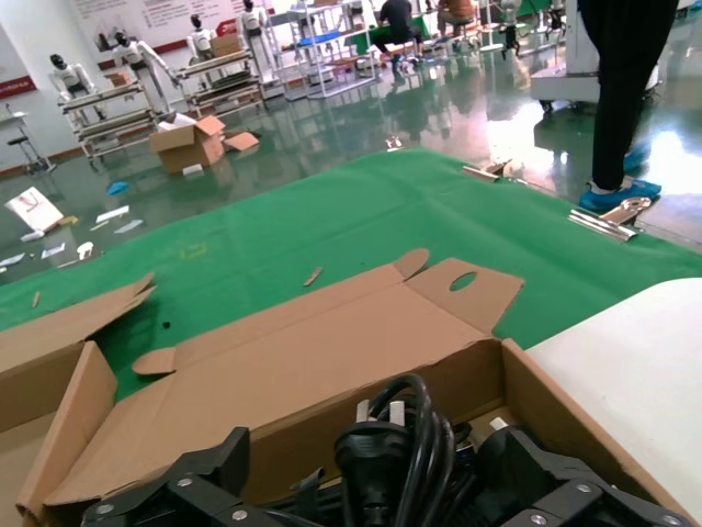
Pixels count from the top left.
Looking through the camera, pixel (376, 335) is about 12.7 inches away.
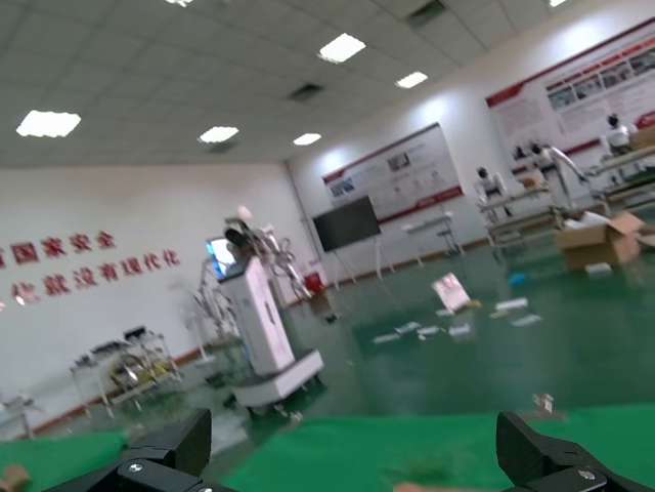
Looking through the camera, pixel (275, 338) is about 124.7 inches away.
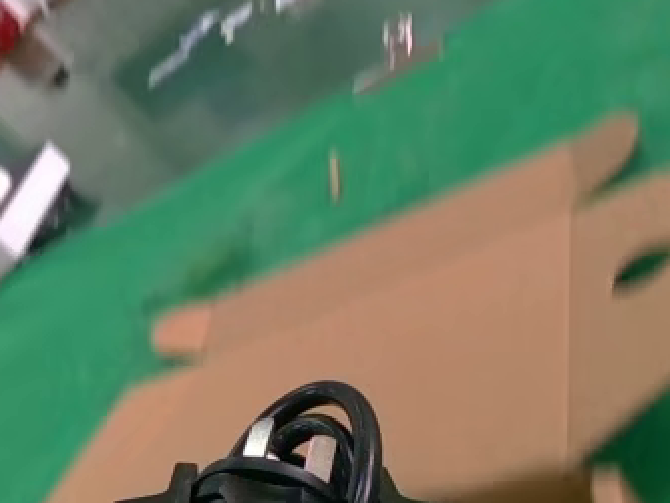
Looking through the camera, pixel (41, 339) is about 25.8 inches away.
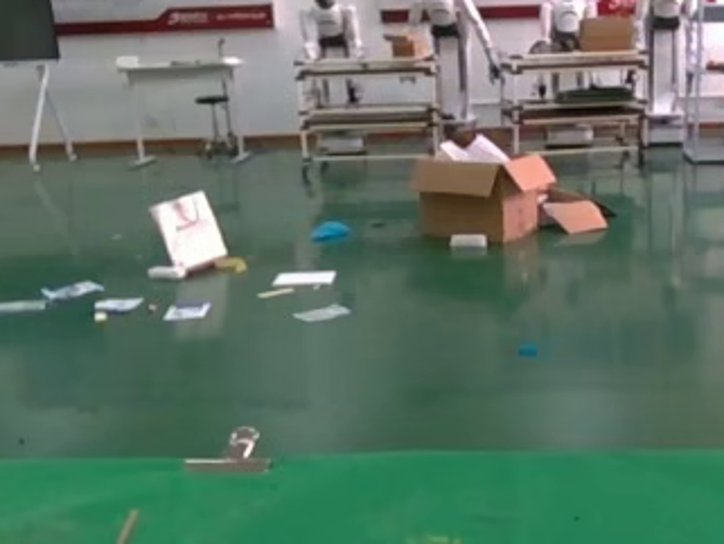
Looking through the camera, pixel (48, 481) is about 31.2 inches away.
